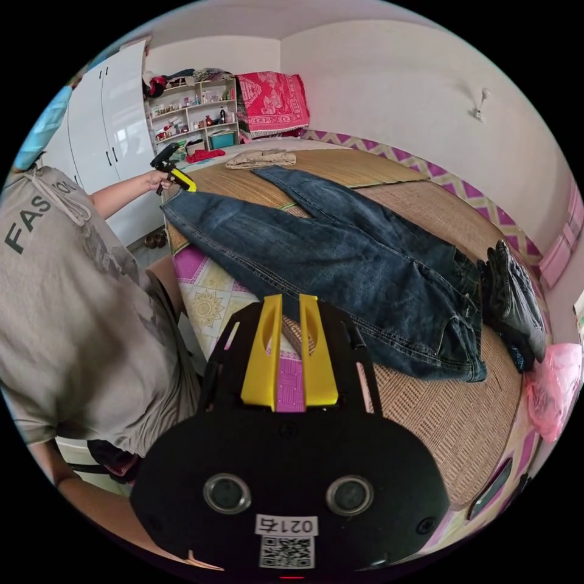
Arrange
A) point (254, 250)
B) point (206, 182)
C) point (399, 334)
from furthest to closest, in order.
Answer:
point (206, 182) > point (254, 250) > point (399, 334)

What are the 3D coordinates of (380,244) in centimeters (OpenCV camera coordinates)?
(19.9, -11.7, 35.5)

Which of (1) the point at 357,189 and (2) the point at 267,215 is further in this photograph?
(1) the point at 357,189

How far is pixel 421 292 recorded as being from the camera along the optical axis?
0.273m

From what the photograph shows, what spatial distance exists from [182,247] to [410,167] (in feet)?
6.331

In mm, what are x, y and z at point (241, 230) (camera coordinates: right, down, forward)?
(-119, -152, 371)

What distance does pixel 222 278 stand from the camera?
12.77 inches

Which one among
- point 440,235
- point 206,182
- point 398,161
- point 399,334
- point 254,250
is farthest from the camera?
point 398,161

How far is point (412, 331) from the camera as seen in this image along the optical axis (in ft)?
0.775

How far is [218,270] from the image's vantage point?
0.338 m

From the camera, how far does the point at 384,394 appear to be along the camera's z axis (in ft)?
0.685

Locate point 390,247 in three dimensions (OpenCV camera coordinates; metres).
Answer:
(0.226, -0.114, 0.357)

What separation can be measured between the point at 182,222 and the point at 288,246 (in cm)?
33.1

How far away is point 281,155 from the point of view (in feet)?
2.556

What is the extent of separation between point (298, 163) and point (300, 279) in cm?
88.7

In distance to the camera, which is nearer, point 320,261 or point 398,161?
point 320,261

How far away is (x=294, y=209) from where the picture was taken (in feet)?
1.532

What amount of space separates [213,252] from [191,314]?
0.139 meters

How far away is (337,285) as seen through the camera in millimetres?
283

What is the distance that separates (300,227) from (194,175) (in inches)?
36.17

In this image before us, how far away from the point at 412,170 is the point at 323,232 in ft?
5.259

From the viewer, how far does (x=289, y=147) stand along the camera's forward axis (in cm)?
123.6

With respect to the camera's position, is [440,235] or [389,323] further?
[440,235]
